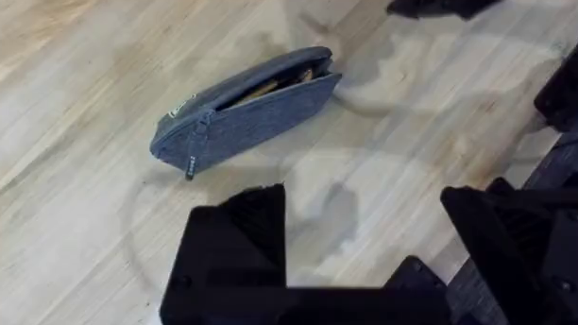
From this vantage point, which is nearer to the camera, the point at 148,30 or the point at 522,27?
the point at 148,30

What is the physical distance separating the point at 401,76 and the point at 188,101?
0.298 m

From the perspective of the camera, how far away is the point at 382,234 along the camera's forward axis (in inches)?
18.26

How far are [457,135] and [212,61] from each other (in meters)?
0.357

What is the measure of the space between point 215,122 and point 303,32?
204 mm

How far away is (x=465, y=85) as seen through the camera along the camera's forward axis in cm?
50.5

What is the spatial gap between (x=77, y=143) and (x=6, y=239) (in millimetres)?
132

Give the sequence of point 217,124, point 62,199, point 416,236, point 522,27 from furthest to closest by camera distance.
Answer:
1. point 522,27
2. point 416,236
3. point 62,199
4. point 217,124

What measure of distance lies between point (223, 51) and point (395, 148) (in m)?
0.265

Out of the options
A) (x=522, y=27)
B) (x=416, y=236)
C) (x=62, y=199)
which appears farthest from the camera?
(x=522, y=27)

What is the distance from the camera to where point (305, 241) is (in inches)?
17.51

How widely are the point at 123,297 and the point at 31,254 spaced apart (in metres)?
0.113

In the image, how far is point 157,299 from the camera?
1.337 feet

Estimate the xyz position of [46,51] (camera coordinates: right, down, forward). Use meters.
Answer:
(-0.289, -0.132, 0.409)

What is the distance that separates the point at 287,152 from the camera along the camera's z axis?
45.1cm

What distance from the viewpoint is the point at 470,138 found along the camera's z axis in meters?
0.500

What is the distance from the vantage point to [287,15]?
0.466m

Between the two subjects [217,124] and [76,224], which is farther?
[76,224]

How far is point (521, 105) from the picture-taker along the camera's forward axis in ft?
1.703

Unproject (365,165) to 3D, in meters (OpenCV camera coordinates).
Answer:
(0.103, 0.005, 0.468)

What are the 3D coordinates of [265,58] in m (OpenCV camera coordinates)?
(-0.031, -0.138, 0.457)

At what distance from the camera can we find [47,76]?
16.03 inches

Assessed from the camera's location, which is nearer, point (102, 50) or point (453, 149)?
point (102, 50)
